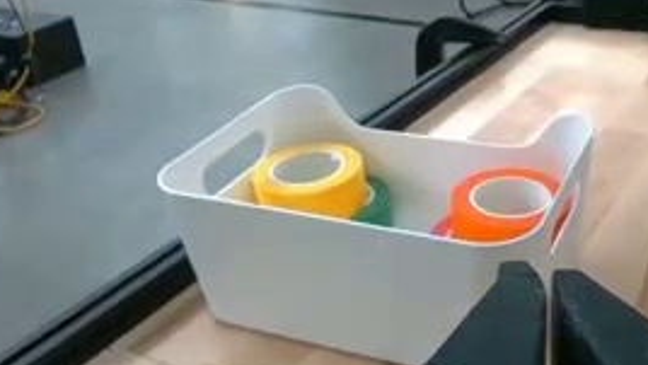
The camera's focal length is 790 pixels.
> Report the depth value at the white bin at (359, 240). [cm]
33.9 cm
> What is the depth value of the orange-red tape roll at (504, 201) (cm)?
39.8 cm
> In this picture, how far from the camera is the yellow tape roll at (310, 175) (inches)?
18.0 in
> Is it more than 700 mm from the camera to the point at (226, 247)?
no
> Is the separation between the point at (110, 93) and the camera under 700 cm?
yes
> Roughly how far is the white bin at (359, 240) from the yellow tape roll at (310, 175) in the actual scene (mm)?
125 mm
